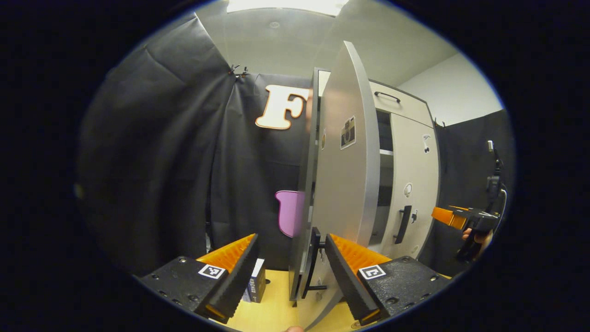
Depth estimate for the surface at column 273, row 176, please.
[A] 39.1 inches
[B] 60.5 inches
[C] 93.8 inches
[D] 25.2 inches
D
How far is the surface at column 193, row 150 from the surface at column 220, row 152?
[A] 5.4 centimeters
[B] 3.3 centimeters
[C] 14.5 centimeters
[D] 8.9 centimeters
C
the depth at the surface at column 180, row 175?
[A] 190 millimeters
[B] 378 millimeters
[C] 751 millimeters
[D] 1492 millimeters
B
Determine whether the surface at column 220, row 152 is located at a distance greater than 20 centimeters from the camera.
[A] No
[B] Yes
B
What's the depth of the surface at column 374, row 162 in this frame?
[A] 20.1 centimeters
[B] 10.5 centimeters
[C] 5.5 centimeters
B
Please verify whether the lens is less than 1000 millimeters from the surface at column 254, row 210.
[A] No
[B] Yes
B
